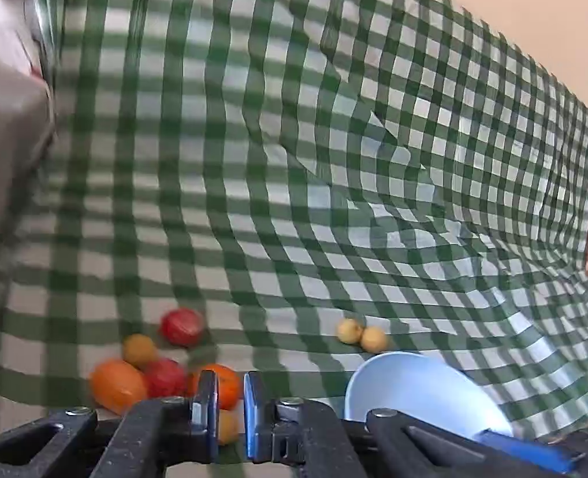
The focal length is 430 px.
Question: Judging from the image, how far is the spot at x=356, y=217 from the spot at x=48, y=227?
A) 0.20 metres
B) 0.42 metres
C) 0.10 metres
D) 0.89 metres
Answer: B

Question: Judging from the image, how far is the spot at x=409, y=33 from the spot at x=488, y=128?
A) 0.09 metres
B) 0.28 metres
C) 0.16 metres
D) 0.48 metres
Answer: B

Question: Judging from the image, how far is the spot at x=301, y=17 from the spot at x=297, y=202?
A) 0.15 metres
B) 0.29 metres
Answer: B

